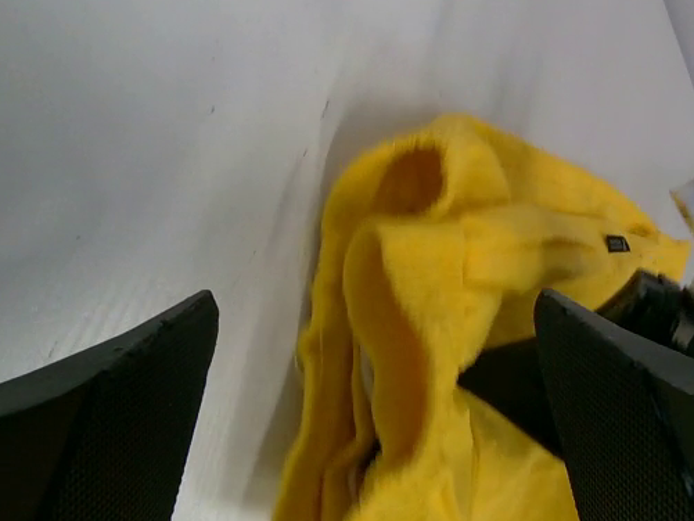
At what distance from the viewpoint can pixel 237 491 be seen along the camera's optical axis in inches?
8.84

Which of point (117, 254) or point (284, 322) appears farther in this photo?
point (284, 322)

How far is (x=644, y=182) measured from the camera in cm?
56.3

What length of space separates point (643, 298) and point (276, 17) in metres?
0.199

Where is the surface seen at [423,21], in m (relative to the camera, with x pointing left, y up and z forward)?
(-0.041, 0.128, 0.281)

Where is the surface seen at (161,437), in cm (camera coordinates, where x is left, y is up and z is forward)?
(3.9, -3.7, 11.8)

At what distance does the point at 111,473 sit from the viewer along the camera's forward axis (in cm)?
9.7

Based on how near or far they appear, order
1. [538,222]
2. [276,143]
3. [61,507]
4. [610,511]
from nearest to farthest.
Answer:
[61,507] → [610,511] → [276,143] → [538,222]

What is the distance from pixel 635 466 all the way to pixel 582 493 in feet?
0.102

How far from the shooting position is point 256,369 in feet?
0.740

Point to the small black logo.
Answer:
(614, 244)

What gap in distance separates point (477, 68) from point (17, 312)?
0.270 m

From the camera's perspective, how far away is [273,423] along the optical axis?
23.4 cm

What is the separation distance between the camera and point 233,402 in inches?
8.61

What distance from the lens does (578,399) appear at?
0.118m

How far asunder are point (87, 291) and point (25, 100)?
6.0cm

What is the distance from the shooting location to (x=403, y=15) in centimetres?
27.0

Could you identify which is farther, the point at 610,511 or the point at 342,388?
the point at 342,388
